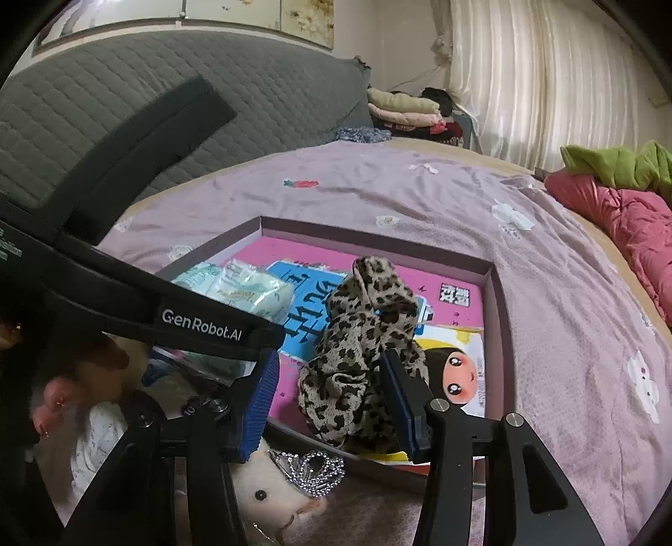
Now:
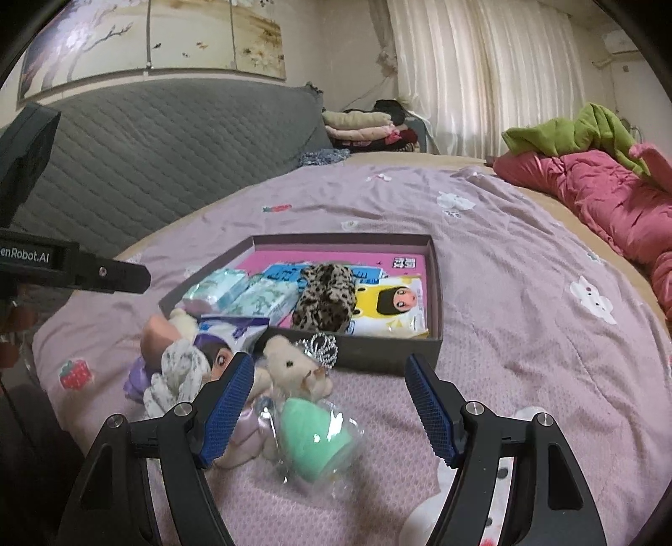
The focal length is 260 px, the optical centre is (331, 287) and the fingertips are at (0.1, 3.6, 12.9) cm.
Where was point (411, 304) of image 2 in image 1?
[469, 391]
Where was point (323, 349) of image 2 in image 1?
[319, 479]
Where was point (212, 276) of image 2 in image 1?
[190, 274]
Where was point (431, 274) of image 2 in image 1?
[490, 322]
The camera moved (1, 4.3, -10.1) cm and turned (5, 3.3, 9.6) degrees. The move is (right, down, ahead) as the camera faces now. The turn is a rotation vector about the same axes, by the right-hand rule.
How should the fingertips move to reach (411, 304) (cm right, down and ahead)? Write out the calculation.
Match in image 1: (469, 391)
Lens distortion: too large to triangulate
Depth ≈ 23.0 cm
Right of the camera ≈ 7.3 cm
Down from the camera ≈ 1.5 cm
From the fingertips = (right, down, depth) - fingertips = (7.3, 1.5, 23.0) - (0.1, 3.6, 12.9) = (7.2, -2.1, 10.1) cm
Would the fingertips close on that exact spot? no
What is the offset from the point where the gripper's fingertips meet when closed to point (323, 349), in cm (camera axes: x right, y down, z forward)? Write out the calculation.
Match in image 1: (319, 479)
Lens distortion: too large to triangulate
Depth ≈ 18.2 cm
Right of the camera = (x - centre x) * depth / focal length = (323 - 331) * 18.2 / 260 = -0.6 cm
Down from the camera = (y - centre y) * depth / focal length = (349 - 287) * 18.2 / 260 = 4.3 cm
From the fingertips = (right, down, depth) - fingertips = (-0.6, 4.3, 18.2) - (0.1, 3.6, 12.9) = (-0.7, 0.7, 5.3) cm
Would the fingertips close on that exact spot? no
